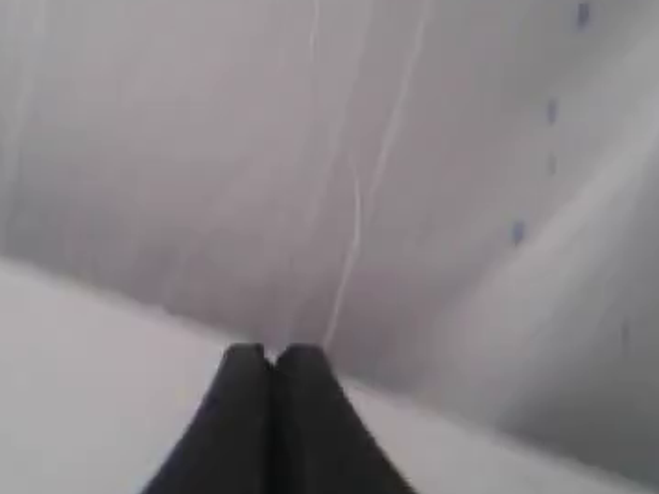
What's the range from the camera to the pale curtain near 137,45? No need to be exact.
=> 77 cm
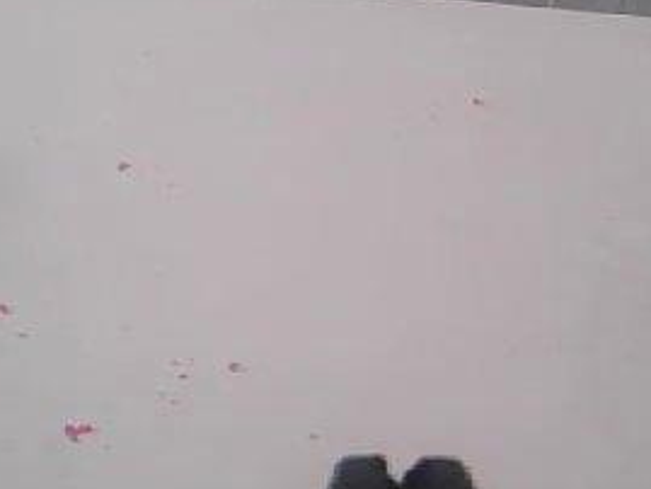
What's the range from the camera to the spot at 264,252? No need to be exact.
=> 49 cm
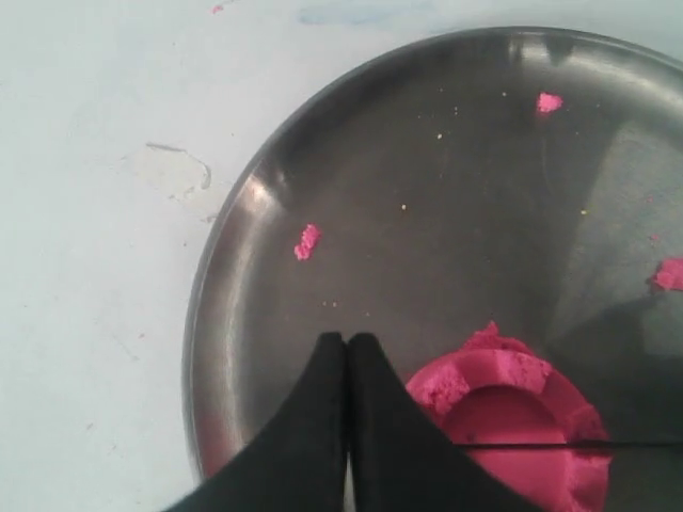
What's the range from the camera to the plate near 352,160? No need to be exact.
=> 23 cm
